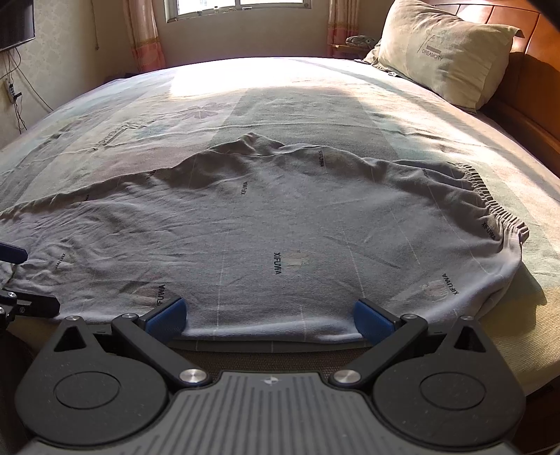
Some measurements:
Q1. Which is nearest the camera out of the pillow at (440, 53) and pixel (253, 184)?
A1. pixel (253, 184)

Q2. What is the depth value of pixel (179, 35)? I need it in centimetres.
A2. approx. 183.5 cm

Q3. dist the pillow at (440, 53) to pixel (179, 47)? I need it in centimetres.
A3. approx. 240.7 cm

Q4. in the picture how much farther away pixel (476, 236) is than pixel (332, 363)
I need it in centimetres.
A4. approx. 4.5 cm

